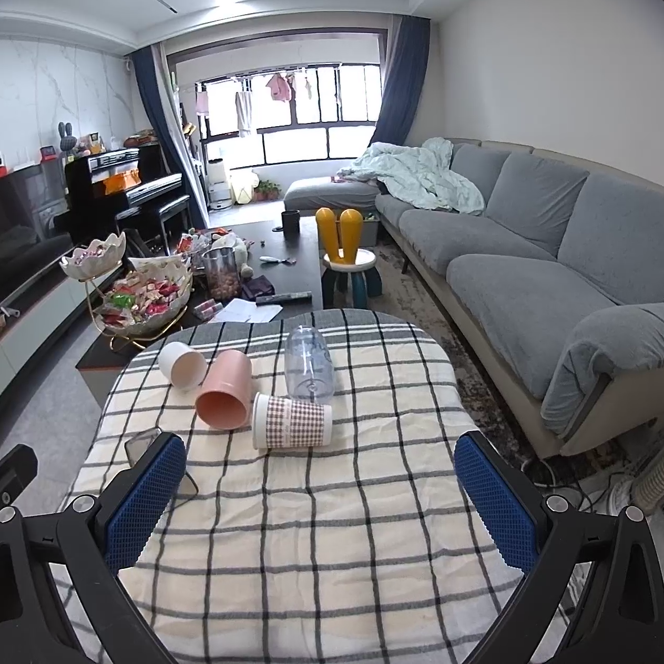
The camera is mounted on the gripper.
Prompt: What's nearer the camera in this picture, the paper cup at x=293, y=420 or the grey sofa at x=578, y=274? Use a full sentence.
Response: Measured from the camera, the closer of the paper cup at x=293, y=420 and the grey sofa at x=578, y=274 is the paper cup.

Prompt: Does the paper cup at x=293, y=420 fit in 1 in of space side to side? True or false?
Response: false

